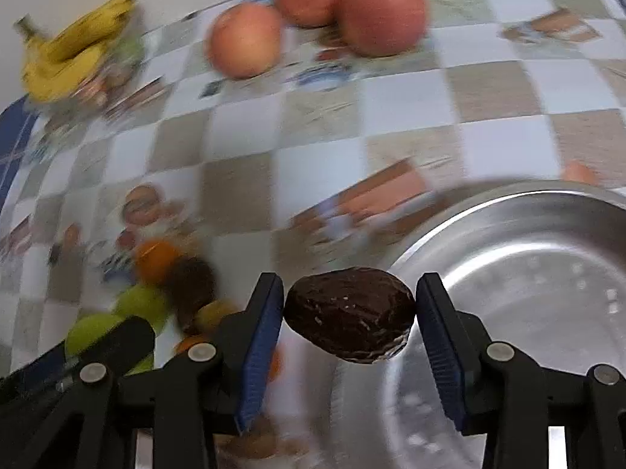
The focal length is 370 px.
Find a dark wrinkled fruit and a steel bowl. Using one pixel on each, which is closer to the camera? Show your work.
Dark wrinkled fruit: at (349, 320), depth ≈ 10.9 cm
Steel bowl: at (559, 317), depth ≈ 18.1 cm
Compare the depths: 10.9 < 18.1
Closer to the camera: dark wrinkled fruit
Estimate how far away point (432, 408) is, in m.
0.175
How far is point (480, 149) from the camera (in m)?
0.232
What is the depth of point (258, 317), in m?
0.092
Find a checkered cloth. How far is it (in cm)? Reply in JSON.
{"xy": [499, 87], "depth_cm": 25.1}
